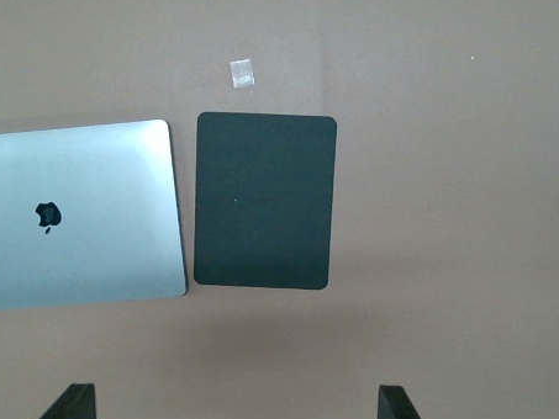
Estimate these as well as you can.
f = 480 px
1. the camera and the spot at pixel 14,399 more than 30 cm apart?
Yes
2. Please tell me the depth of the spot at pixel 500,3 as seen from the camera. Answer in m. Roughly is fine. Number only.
0.55
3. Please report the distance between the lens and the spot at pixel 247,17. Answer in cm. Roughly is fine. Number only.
55
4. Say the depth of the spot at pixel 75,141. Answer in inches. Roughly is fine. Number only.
22
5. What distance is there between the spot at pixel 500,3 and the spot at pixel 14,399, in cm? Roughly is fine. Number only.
76
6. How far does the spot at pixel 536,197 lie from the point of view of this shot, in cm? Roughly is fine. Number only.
57
